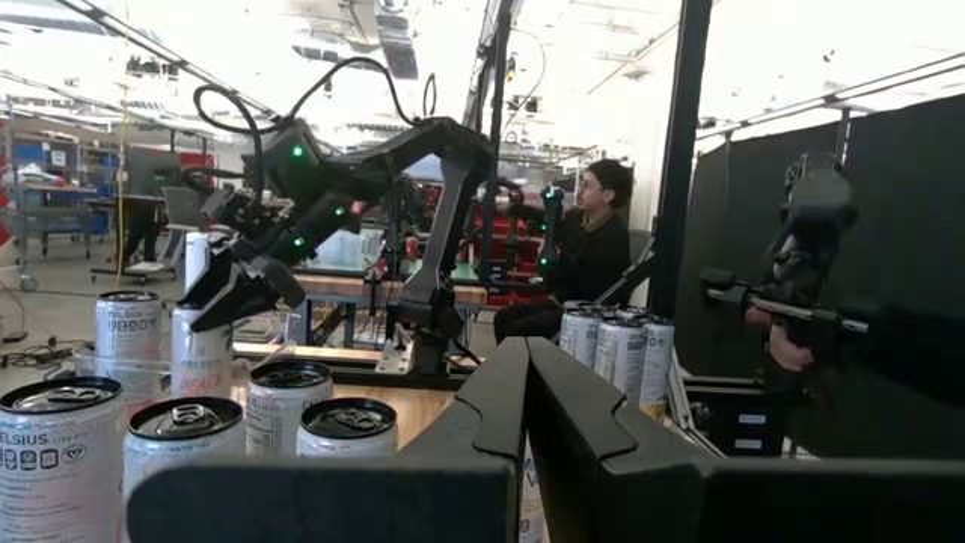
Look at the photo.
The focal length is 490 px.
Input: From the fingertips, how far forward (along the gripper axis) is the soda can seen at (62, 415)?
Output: 12.4 centimetres
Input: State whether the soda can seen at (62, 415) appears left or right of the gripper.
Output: left
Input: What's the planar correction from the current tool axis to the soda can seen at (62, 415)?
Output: left by 24.2 centimetres, down by 10.6 centimetres
